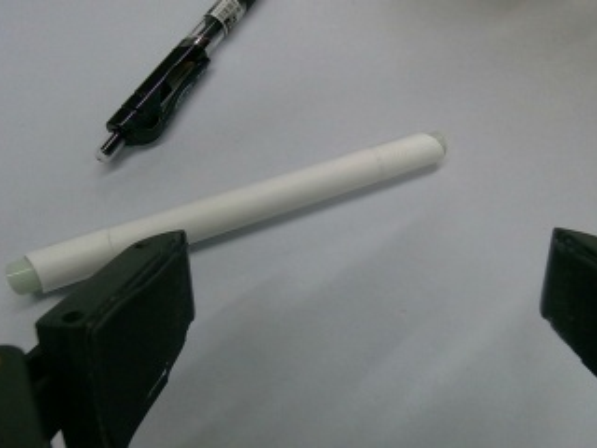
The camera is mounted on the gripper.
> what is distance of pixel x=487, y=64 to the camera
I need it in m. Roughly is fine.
0.18m
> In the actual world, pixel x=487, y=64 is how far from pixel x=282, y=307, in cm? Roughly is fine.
15cm
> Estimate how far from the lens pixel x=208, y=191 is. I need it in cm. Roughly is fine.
15cm
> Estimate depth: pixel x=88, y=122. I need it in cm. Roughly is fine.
16cm
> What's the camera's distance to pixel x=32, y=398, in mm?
52mm
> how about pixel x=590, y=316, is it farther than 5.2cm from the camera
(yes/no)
yes
